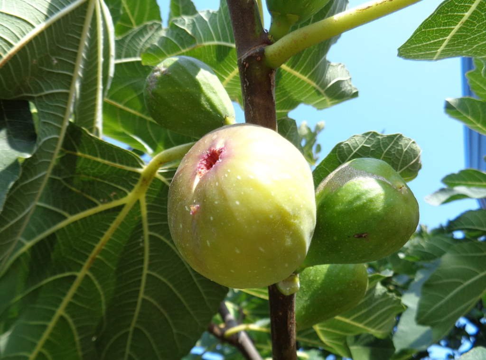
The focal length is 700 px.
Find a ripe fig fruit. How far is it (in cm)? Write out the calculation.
Location: (242, 207)
Opposite edges: (239, 124), (246, 287)
Size in pixels = √((246 - 239)² + (287 - 124)²) = 163 px
Physical size ≈ 5.0 cm
Depth = focal length · physical size / size in pixels = 700 · 5.0 / 163 = 21.5 cm
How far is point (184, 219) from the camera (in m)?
0.22
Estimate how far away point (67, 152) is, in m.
0.31
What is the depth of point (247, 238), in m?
0.21
